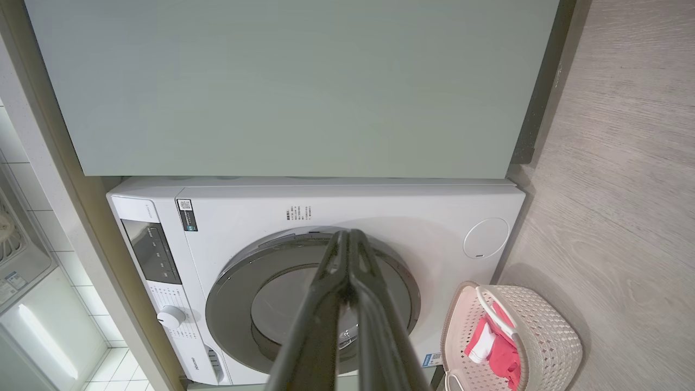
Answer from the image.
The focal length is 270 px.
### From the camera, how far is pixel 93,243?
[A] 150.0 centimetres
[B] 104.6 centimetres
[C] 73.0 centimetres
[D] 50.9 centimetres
D

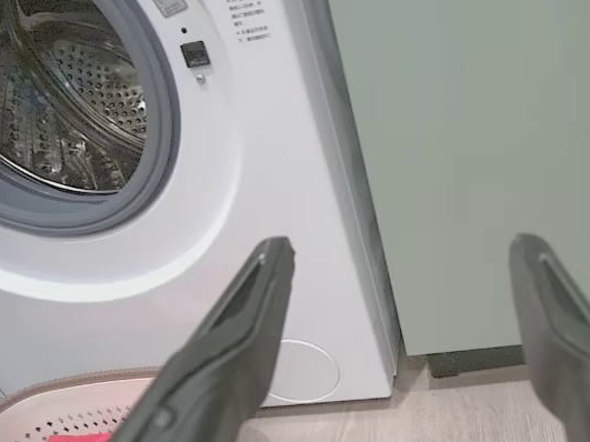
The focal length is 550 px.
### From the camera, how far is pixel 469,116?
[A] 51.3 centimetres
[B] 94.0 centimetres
A

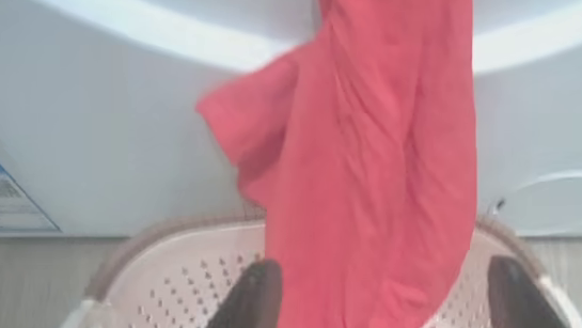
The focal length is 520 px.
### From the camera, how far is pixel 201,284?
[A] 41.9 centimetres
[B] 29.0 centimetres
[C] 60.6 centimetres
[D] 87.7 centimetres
A

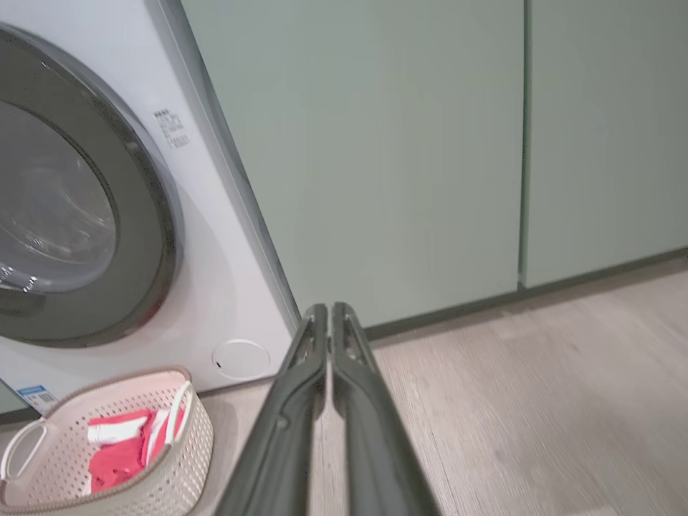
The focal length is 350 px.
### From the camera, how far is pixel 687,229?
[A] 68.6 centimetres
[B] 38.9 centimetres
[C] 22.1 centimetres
A

